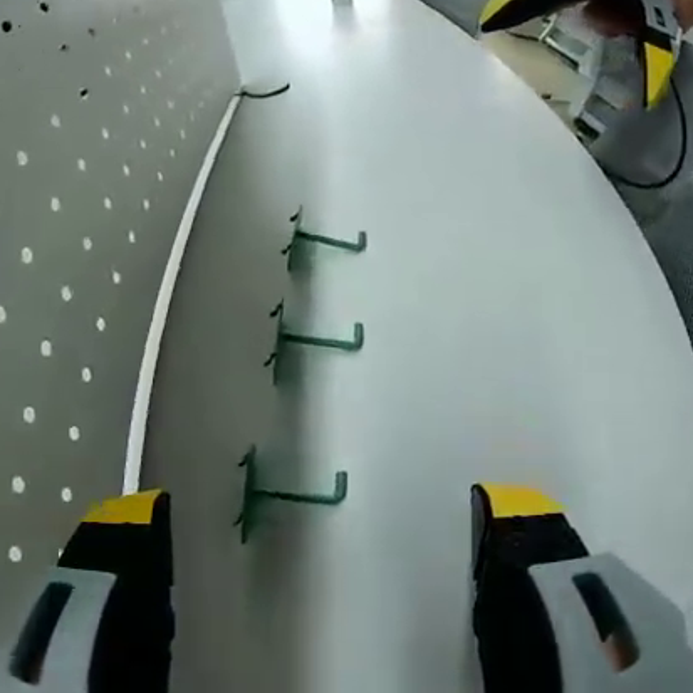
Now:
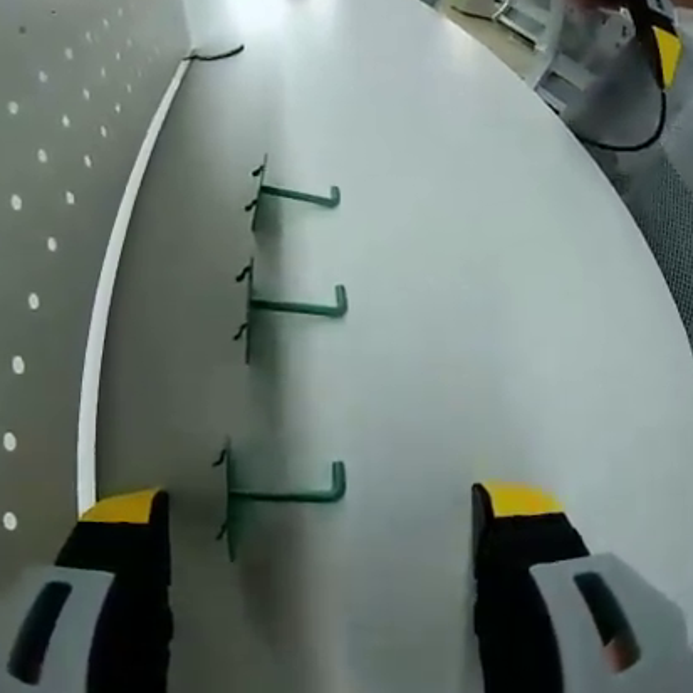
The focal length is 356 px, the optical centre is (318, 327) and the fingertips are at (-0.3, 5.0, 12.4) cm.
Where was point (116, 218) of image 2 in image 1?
[170, 256]
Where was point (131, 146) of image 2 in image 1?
[184, 188]
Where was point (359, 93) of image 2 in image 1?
[394, 136]
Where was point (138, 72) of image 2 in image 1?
[189, 116]
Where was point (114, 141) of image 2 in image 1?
[169, 184]
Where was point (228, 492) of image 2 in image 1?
[247, 489]
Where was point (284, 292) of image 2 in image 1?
[310, 328]
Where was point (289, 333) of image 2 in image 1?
[312, 362]
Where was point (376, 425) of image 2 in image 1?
[381, 443]
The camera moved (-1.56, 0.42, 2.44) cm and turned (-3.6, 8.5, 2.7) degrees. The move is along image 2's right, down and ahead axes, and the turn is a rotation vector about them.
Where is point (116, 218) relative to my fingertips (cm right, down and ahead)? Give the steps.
Match in image 1: (170, 256)
Lens distortion: too large to triangulate
Depth by eye ≈ 16.4 cm
Right of the camera ≈ -10.9 cm
Down from the camera ≈ -5.9 cm
Offset = (right, down, depth) - fingertips = (-10.9, -5.9, 16.4) - (-0.3, 5.0, 12.4) = (-10.6, -10.9, 4.0) cm
Would the fingertips close on that exact spot? no
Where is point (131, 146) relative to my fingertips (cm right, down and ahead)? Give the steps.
Match in image 1: (184, 188)
Lens distortion: too large to triangulate
Depth by eye ≈ 17.7 cm
Right of the camera ≈ -11.5 cm
Down from the camera ≈ -11.2 cm
Offset = (right, down, depth) - fingertips = (-11.5, -11.2, 17.7) - (-0.3, 5.0, 12.4) = (-11.2, -16.2, 5.3) cm
Would the fingertips close on that exact spot? no
